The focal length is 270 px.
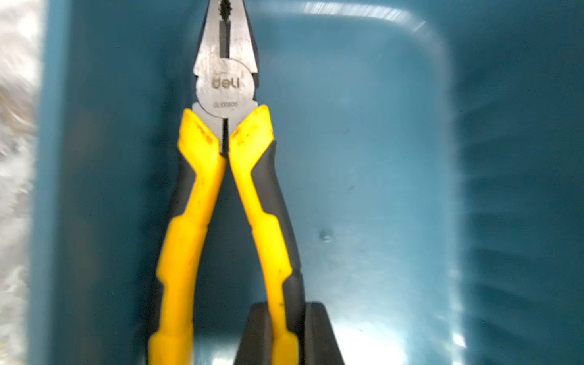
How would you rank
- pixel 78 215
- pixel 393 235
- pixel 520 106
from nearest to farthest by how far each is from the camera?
pixel 78 215 → pixel 520 106 → pixel 393 235

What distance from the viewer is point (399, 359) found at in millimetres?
131

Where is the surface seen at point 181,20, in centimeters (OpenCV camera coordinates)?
(-4.9, -6.7, 11.5)

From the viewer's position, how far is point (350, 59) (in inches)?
5.34

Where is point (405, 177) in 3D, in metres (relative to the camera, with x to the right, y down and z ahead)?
(0.058, -0.003, 0.136)

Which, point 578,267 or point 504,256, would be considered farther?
point 504,256

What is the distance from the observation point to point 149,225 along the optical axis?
3.81 inches

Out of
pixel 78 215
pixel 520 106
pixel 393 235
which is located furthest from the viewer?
pixel 393 235

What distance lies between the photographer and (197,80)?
3.75 inches

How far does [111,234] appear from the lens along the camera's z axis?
0.253ft

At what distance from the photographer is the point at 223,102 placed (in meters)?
0.094

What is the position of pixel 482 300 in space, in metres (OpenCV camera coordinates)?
(0.090, 0.052, 0.128)

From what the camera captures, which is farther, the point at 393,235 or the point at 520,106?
the point at 393,235

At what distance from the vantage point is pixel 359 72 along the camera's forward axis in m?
0.136

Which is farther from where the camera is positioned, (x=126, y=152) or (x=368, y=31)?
(x=368, y=31)

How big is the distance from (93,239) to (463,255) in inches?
6.03

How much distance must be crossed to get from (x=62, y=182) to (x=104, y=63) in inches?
1.33

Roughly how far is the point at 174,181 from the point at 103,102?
46mm

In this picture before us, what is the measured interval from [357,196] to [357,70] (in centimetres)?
6.0

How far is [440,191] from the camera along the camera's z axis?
0.452 feet

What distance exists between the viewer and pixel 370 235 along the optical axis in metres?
0.133

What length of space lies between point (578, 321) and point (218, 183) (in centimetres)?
13.1

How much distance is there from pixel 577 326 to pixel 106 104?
166 millimetres
